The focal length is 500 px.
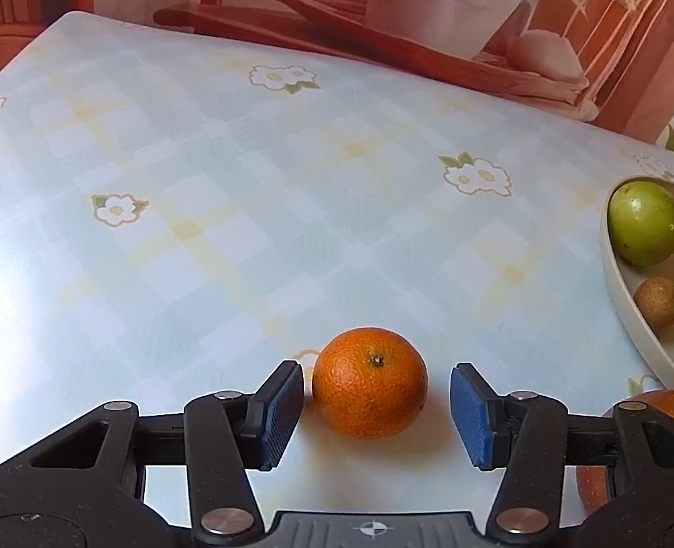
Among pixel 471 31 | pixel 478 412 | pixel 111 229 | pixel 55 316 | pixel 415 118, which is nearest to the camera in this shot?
pixel 478 412

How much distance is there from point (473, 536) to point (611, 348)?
196 millimetres

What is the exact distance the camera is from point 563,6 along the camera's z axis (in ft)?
1.256

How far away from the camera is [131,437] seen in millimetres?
84

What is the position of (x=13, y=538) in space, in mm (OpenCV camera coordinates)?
(-45, 36, 51)

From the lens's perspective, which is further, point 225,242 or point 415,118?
point 415,118

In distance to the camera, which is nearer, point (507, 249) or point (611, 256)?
point (611, 256)

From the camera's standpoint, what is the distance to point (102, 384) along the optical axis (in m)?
0.159

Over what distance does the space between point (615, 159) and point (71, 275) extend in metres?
0.372

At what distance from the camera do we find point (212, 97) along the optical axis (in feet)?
0.900

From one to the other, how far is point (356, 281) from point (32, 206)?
0.499ft

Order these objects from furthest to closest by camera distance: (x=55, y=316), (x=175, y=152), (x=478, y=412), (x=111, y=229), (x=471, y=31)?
1. (x=471, y=31)
2. (x=175, y=152)
3. (x=111, y=229)
4. (x=55, y=316)
5. (x=478, y=412)

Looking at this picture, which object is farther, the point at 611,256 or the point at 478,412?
the point at 611,256

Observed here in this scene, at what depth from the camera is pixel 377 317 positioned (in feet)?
0.662

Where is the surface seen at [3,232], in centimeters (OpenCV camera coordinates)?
(-14.8, -1.7, 18.7)

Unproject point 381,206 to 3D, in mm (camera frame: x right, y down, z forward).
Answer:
(21, -33, 244)

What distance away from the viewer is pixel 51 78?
0.262m

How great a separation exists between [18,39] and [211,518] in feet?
1.725

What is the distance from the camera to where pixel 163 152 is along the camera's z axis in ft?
0.778

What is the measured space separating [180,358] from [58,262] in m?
0.069

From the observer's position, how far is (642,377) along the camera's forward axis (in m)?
0.208

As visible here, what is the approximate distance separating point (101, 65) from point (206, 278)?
0.614 ft

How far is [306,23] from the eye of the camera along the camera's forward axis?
0.421 m
